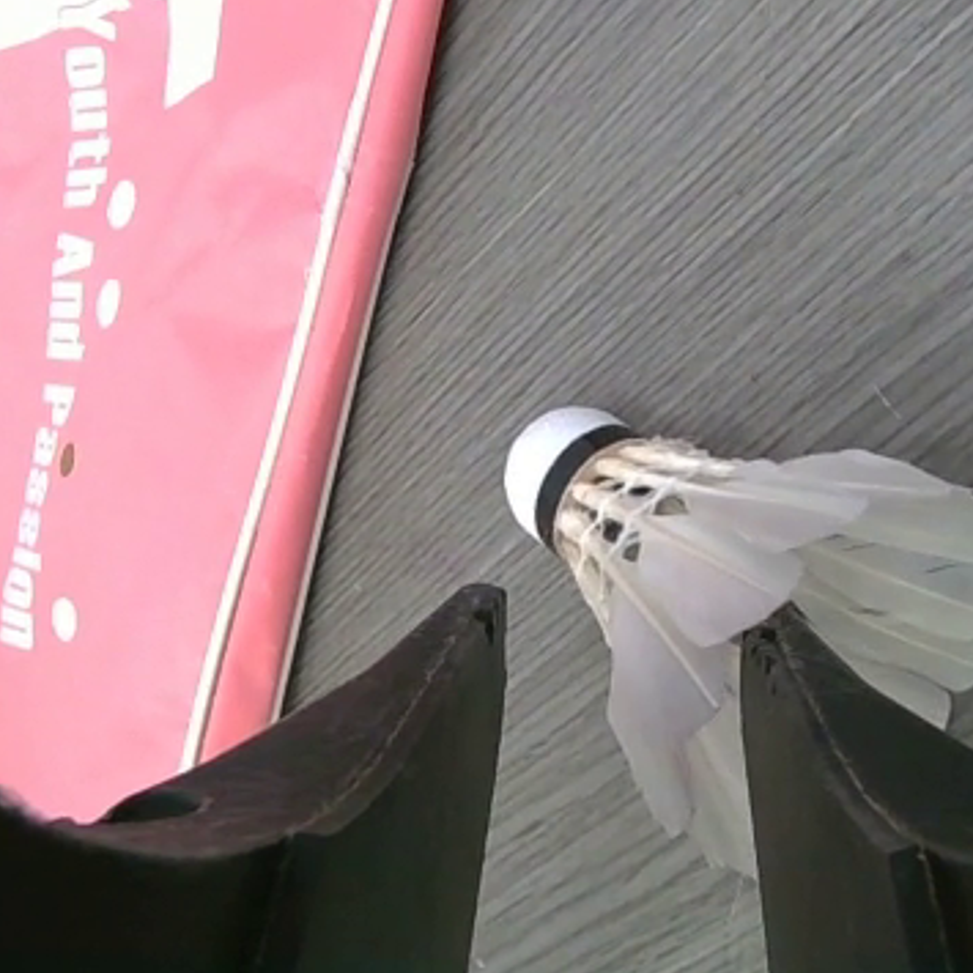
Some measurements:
Centering the tool tip on the shuttlecock at [683, 546] calls for a sideways translation of one centimetre to the right.
Counting only the direction the gripper points, the shuttlecock at [683, 546] is ahead of the jaw tips by one centimetre.
